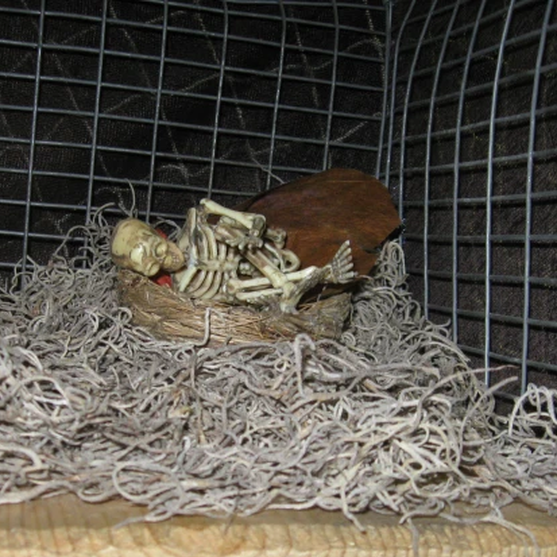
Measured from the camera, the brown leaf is 33.7 centimeters away.
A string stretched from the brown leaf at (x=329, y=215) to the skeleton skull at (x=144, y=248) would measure 6.7 centimeters.
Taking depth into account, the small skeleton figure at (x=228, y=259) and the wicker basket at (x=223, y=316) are 2.1 centimeters apart.
